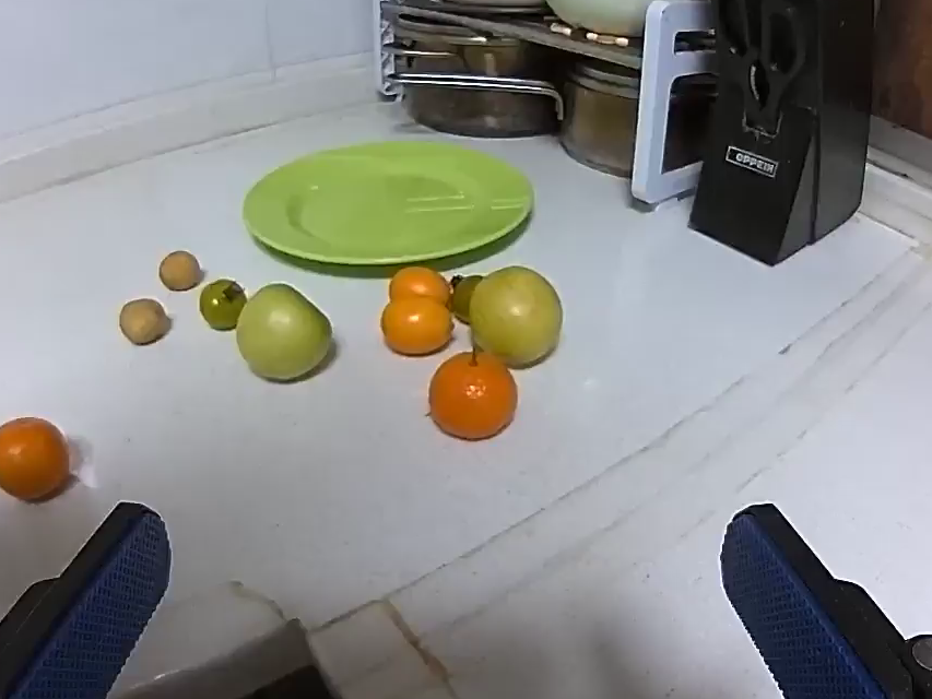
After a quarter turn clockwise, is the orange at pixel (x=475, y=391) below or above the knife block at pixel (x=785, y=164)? above
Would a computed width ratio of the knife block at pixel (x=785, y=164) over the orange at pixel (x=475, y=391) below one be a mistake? yes
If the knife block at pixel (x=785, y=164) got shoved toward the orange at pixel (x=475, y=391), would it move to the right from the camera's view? no
